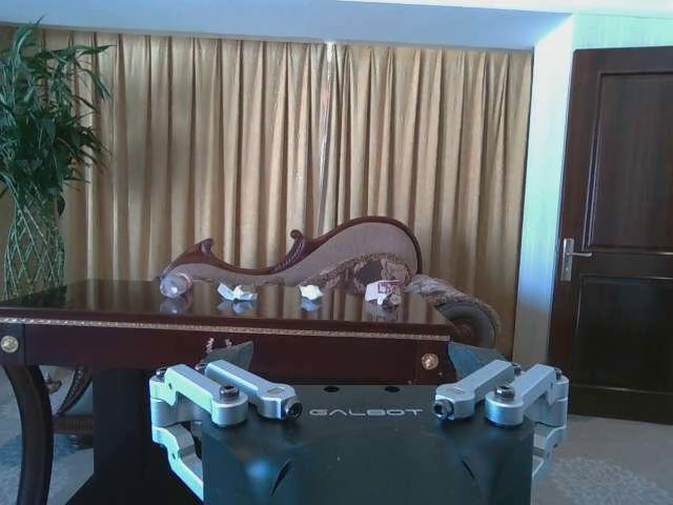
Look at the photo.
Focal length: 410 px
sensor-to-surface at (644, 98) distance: 2.18 m
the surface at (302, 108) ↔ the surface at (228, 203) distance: 0.91 m
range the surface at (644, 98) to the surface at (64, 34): 3.83 m
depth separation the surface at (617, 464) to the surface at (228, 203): 1.28 m
